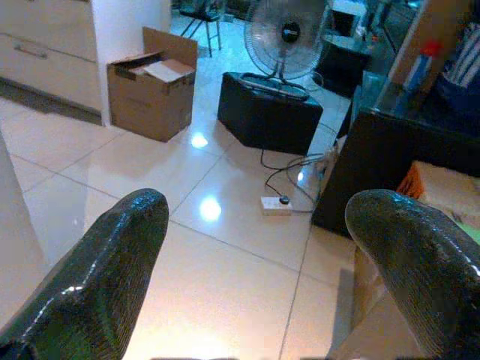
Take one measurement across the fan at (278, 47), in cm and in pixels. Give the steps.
True span: about 35.0 cm
Edges: (245, 45), (321, 50)
Span in pixels = sqrt((321 - 245)^2 + (50 - 45)^2) = 76 px
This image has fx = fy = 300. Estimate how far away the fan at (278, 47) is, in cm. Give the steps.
Distance from the camera = focal length * true span / span in pixels = 300 * 35.0 / 76 = 138.2 cm
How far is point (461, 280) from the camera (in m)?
0.061
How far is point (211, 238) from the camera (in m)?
1.070
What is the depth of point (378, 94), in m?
0.997
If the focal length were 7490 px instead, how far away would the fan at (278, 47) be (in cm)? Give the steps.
Distance from the camera = focal length * true span / span in pixels = 7490 * 35.0 / 76 = 3449.3 cm
